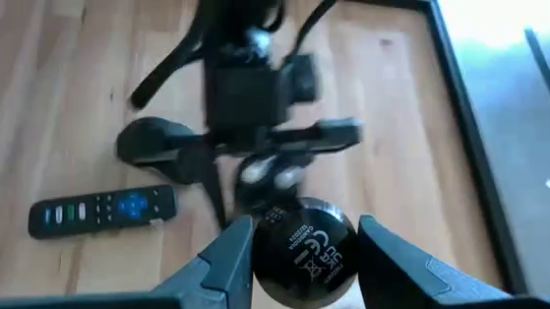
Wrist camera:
Compared to 3.5 inches, is the remote control wider? Return a boolean. False
what depth is the remote control at
A rough figure will do. Spell it out. Thirteen inches
